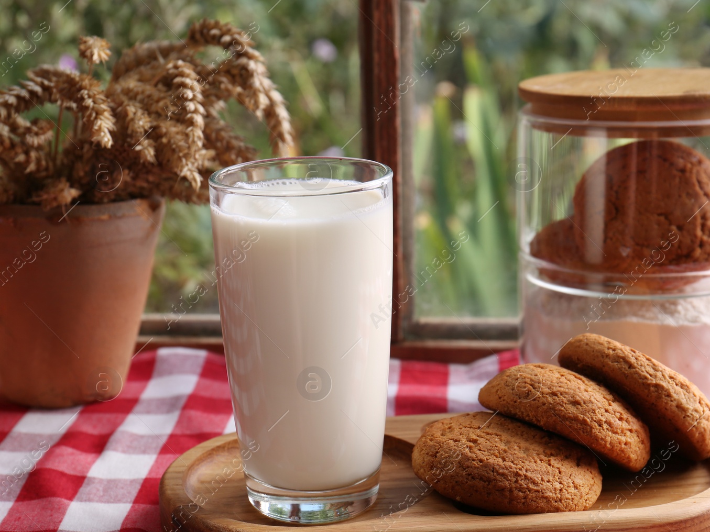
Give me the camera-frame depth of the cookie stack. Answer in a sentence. The depth is 48.3 centimeters.
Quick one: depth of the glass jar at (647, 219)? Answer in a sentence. Its depth is about 56.9 centimeters.
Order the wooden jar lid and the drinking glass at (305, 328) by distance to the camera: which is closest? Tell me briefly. The drinking glass.
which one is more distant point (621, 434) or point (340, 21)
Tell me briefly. Probably point (340, 21).
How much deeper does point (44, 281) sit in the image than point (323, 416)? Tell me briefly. Roughly 10.2 centimeters farther from the camera.
